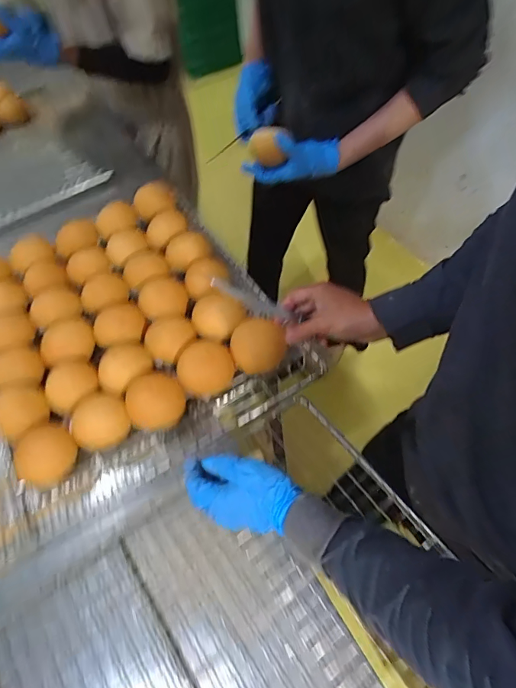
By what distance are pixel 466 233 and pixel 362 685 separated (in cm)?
138.7

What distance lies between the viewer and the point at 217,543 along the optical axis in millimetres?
498

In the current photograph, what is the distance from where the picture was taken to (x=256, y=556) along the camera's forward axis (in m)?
0.49

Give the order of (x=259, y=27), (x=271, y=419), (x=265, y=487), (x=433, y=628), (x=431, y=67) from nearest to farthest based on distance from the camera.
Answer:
(x=433, y=628)
(x=265, y=487)
(x=271, y=419)
(x=431, y=67)
(x=259, y=27)

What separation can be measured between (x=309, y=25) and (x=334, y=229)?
1.543ft

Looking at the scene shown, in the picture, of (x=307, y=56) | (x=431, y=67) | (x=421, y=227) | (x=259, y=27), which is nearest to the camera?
(x=431, y=67)

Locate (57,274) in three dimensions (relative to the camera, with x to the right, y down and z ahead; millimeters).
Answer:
(-345, -119, 738)

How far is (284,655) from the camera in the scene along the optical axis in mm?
442

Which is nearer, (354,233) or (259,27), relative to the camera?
(354,233)

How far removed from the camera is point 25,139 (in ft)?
3.64

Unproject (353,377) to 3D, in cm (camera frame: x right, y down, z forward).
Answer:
(28.9, 10.0, 129.2)

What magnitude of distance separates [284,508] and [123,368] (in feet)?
0.98

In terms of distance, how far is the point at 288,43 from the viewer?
70.6cm

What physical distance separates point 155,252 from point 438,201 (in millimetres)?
1070

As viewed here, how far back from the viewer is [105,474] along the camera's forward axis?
22.23 inches

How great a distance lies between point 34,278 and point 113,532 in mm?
433

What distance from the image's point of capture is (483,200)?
1.37 metres

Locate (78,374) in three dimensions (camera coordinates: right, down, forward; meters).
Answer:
(-0.256, 0.043, 0.611)

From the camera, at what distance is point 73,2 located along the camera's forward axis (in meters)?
0.87

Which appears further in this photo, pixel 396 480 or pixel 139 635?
pixel 396 480

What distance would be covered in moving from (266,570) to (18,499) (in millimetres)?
339

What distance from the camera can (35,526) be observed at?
21.29 inches

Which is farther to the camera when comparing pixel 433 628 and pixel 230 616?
pixel 230 616
